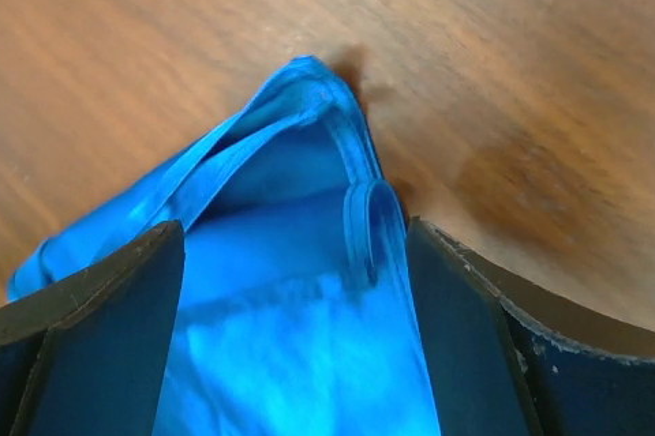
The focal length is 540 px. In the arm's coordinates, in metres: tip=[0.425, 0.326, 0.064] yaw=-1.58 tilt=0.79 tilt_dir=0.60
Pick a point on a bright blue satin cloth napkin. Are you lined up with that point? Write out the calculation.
Bright blue satin cloth napkin: pixel (295, 379)
Going straight down, the gripper lands at: (351, 194)
Error right in the image ~ -0.028 m
Error up in the image ~ -0.089 m
Image right, in the arm's axes = (cos(yaw), sin(yaw)) = (cos(-1.58), sin(-1.58)) = (-0.009, -1.000)
Image up, in the arm's axes = (-sin(yaw), cos(yaw)) = (1.000, -0.009)
Move = error right * image right + error up * image up = -0.028 * (-0.009, -1.000) + (-0.089) * (1.000, -0.009) = (-0.089, 0.029) m
Target = tip + move = (0.425, 0.326) + (-0.089, 0.029) = (0.336, 0.355) m
Distance to move = sqrt((-0.089)**2 + 0.029**2) = 0.094 m
Lined up (within 0.02 m)? 0.094 >= 0.02, so no
